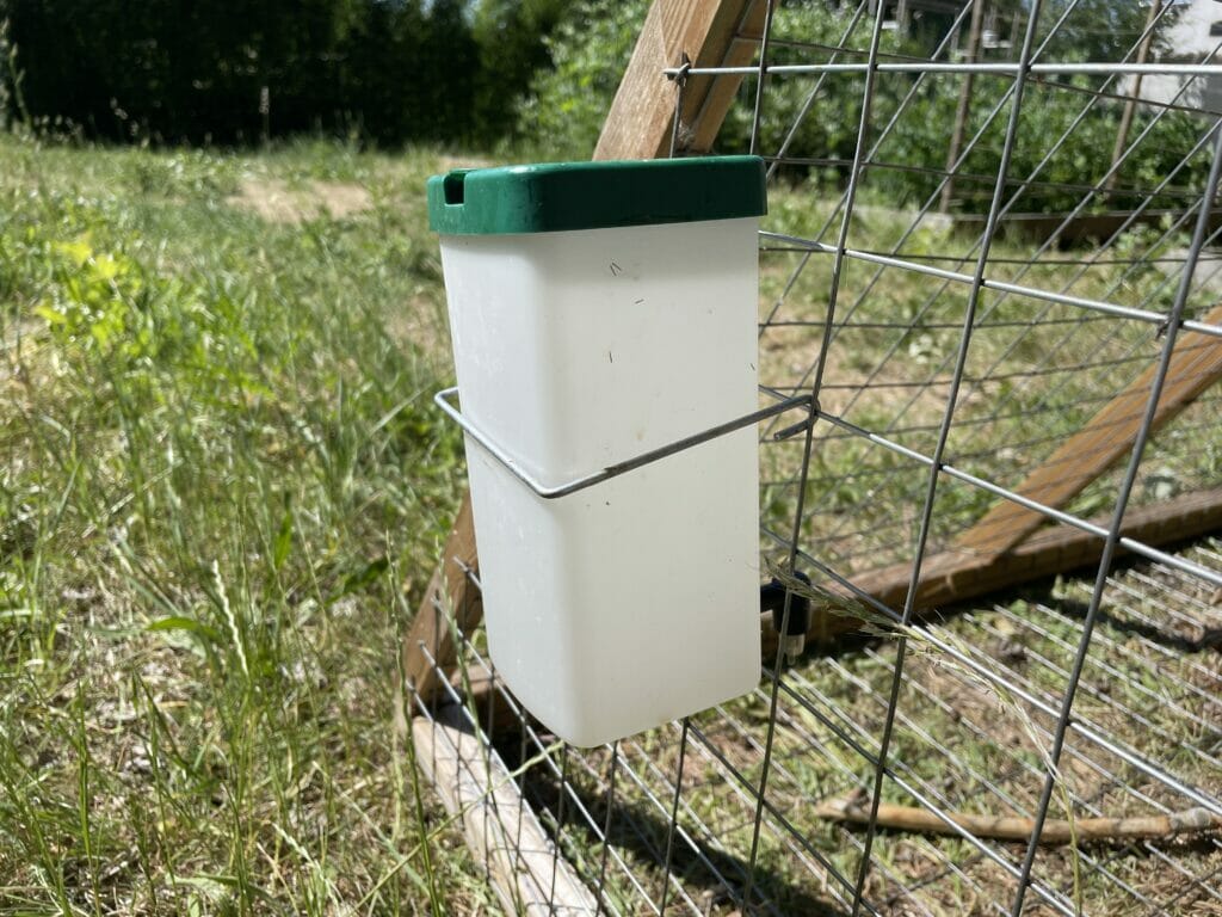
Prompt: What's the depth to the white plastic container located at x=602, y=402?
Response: 43.7 centimeters

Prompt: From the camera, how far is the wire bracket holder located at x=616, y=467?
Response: 43.5 centimeters

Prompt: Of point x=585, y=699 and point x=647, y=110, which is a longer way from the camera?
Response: point x=647, y=110

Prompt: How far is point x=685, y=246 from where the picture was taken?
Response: 43.7 centimeters

